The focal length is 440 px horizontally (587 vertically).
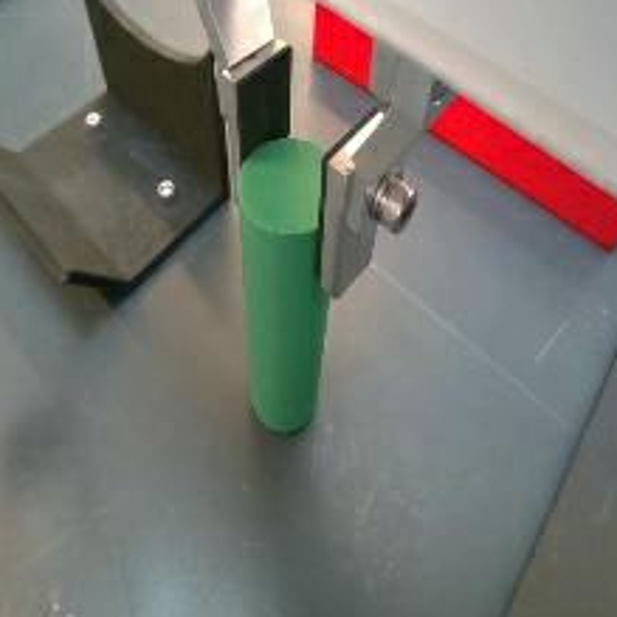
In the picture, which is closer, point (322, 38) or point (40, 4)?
point (322, 38)

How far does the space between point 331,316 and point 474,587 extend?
0.370 ft

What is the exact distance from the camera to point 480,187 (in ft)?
0.943

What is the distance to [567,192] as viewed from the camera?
26.8 centimetres

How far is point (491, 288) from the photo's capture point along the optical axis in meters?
0.251

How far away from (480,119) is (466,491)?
0.578 ft

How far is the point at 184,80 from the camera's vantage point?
0.234m

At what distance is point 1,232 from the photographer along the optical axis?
0.250 metres

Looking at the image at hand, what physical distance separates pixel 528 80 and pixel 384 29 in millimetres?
26

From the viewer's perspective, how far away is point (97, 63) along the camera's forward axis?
1.082ft

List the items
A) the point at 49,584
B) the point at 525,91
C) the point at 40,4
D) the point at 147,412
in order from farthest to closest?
1. the point at 40,4
2. the point at 147,412
3. the point at 49,584
4. the point at 525,91

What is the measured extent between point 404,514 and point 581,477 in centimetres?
7.5

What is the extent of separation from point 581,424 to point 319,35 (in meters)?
0.257

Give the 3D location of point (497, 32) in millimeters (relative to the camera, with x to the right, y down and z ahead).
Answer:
(28, -31, 67)

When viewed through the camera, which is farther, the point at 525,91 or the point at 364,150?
the point at 364,150

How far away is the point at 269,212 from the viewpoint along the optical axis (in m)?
0.135

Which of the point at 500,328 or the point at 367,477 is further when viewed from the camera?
the point at 500,328

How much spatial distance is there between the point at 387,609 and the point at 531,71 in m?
0.159

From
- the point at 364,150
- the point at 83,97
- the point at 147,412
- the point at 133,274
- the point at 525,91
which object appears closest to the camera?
the point at 525,91

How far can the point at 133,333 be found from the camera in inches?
8.84

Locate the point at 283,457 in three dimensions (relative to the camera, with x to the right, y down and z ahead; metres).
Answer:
(-0.012, 0.051, 0.201)

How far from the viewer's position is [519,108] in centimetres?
6.9

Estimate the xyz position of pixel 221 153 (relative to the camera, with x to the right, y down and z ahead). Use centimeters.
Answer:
(-5.0, -6.7, 24.9)
